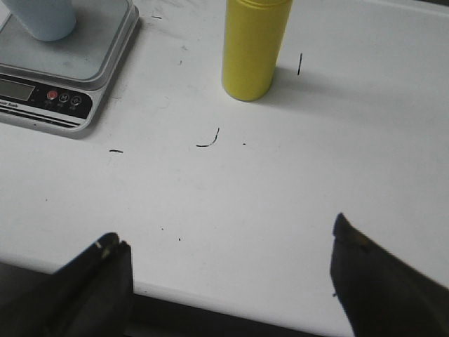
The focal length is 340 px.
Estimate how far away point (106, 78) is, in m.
0.41
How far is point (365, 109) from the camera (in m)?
0.44
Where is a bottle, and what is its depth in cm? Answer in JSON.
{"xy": [256, 22], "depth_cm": 33.4}
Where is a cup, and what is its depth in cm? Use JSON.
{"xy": [49, 20], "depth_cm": 38.0}
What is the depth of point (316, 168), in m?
0.40
